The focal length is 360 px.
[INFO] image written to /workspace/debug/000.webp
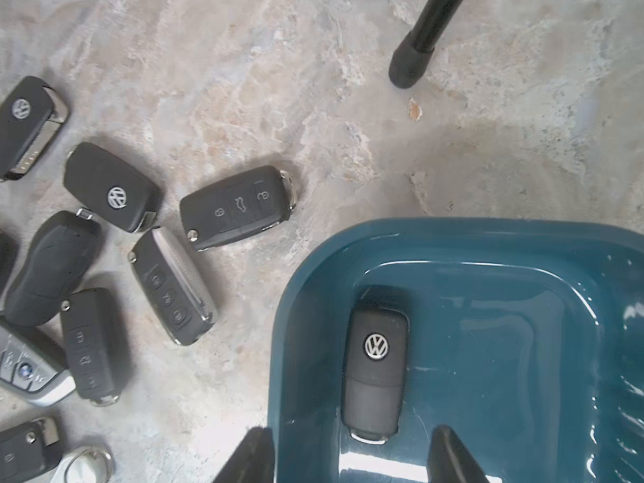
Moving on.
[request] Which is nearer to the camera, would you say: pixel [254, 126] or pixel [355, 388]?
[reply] Pixel [355, 388].
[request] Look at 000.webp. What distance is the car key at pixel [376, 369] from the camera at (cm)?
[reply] 18.6cm.
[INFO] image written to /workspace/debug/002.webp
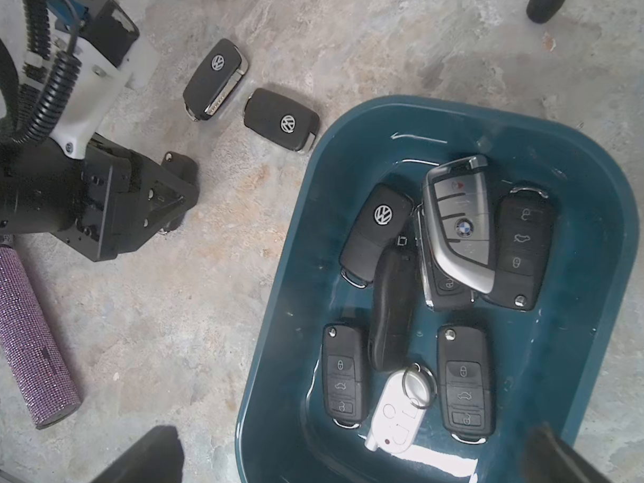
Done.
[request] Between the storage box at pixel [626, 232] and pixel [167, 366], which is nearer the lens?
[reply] The storage box at pixel [626, 232].
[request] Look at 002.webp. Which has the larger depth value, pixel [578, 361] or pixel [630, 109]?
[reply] Pixel [630, 109].
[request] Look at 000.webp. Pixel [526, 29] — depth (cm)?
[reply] 18.6cm.
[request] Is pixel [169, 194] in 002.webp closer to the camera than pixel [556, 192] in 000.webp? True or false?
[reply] False.
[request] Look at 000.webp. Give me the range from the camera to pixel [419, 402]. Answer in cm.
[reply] 19.7cm.
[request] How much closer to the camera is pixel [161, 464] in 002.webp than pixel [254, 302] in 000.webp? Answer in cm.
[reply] 13.9cm.
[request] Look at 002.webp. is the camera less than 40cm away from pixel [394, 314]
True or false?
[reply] True.
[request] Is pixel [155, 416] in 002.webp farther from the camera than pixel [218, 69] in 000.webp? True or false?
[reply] True.
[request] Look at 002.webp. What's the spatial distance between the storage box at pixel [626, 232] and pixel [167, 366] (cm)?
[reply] 35.9cm.
